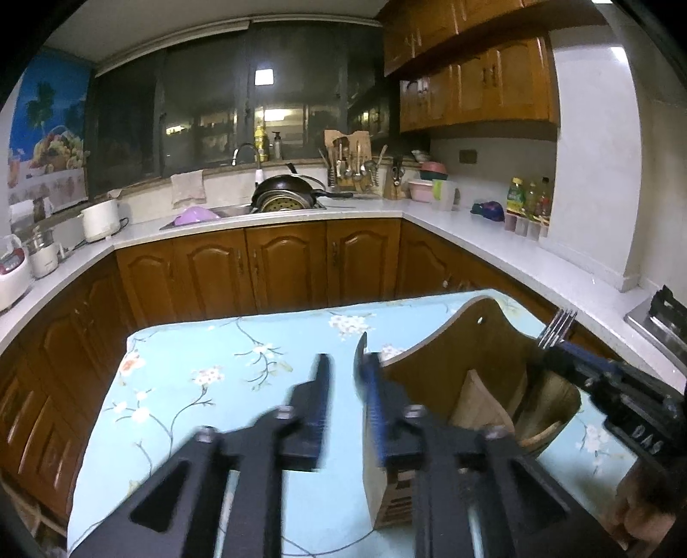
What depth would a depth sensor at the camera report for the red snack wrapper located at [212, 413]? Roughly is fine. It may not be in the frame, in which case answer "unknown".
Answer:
unknown
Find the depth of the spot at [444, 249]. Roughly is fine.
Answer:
90 centimeters
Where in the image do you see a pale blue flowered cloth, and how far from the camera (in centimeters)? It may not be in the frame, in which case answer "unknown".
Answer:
[214, 386], 32 centimeters
